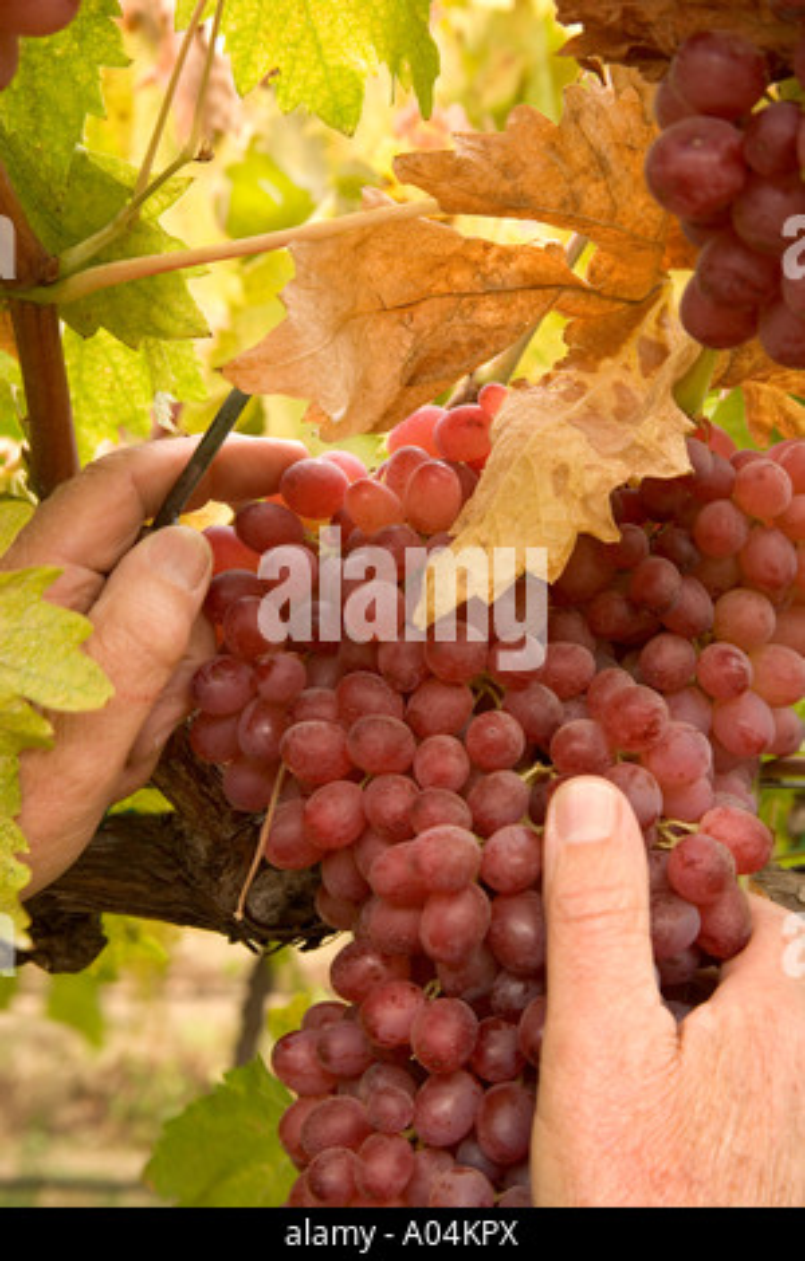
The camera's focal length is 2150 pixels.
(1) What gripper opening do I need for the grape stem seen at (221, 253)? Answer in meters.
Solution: Around 0.004 m, I'd say.
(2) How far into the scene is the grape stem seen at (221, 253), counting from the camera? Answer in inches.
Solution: 21.4 in or so.
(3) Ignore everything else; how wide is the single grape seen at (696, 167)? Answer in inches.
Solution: Just about 0.7 in.
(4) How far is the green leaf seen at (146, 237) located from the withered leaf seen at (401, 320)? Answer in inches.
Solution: Somewhere around 3.3 in.
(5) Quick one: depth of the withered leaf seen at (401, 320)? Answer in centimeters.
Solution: Its depth is about 53.8 cm.
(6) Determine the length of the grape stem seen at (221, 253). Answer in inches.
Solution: I'd put the grape stem seen at (221, 253) at 4.5 in.
